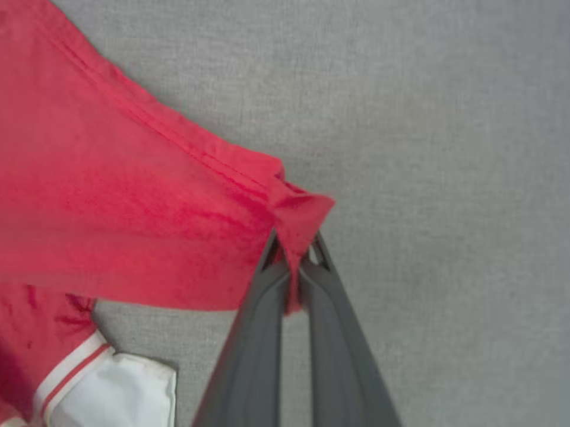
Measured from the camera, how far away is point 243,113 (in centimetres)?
17.4

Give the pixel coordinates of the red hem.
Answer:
(298, 207)

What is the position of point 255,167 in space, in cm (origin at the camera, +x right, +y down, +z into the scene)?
(-1.7, -2.7, 16.7)

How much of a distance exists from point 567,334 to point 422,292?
0.111 metres

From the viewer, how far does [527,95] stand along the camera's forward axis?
189 millimetres

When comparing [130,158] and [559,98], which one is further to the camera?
[559,98]

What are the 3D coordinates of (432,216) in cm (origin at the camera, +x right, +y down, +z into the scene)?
(9.5, 0.2, 18.3)

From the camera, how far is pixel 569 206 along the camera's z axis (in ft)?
0.622

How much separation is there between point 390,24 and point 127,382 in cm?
27.6

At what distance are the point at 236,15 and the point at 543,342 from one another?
0.959ft

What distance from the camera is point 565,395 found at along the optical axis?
0.609ft

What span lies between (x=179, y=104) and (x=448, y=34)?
0.590 ft

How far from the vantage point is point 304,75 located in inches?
6.93

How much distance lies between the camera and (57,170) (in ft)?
0.548

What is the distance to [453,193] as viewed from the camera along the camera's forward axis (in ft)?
0.604

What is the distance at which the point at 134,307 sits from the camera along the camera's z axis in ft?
0.588
